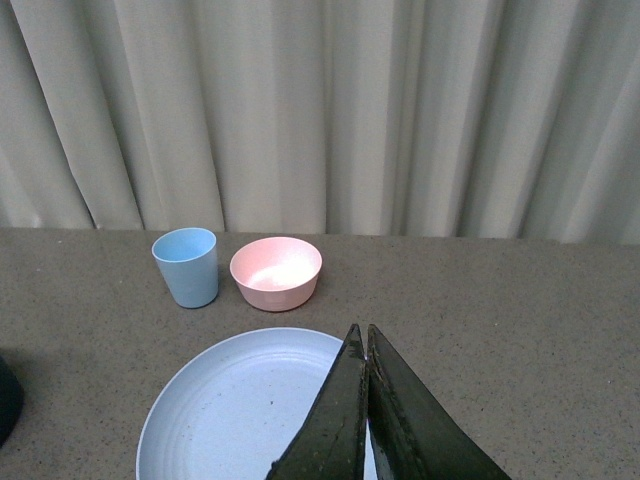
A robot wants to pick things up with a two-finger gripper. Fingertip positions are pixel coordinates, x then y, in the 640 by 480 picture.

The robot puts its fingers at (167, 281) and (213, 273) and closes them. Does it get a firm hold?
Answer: No

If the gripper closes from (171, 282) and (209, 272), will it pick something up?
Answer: No

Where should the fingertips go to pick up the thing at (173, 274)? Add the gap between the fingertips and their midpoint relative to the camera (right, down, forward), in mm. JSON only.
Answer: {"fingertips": [[154, 285], [225, 269]], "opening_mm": 84, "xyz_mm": [-158, 40, 484]}

